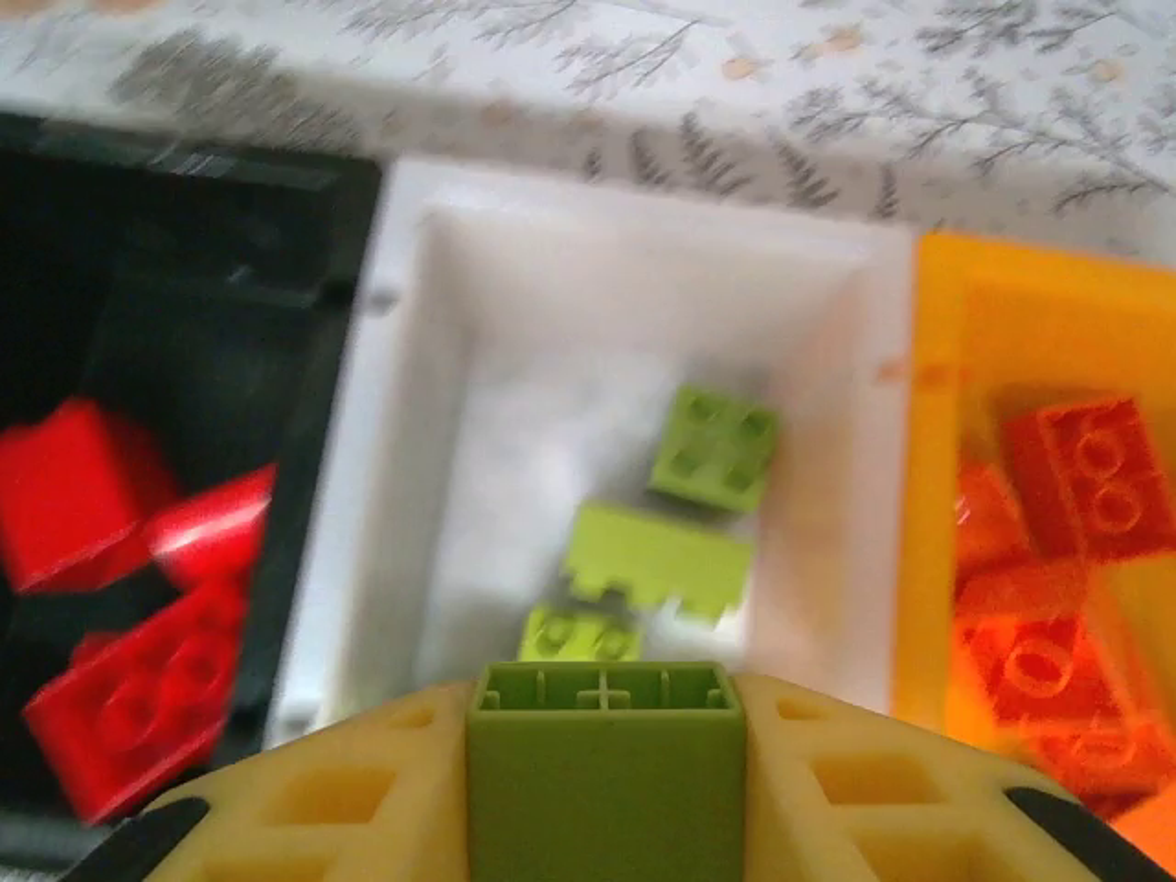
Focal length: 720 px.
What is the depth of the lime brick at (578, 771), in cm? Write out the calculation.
Physical size ≈ 2.9 cm
Opposite edges: (467, 771), (745, 771)
Apparent size = 745 - 467 = 278 px
Distance from the camera = focal length * physical size / apparent size = 720 * 2.9 / 278 = 7.5 cm
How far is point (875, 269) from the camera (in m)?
0.16
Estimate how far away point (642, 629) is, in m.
0.22
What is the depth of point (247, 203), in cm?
17.2
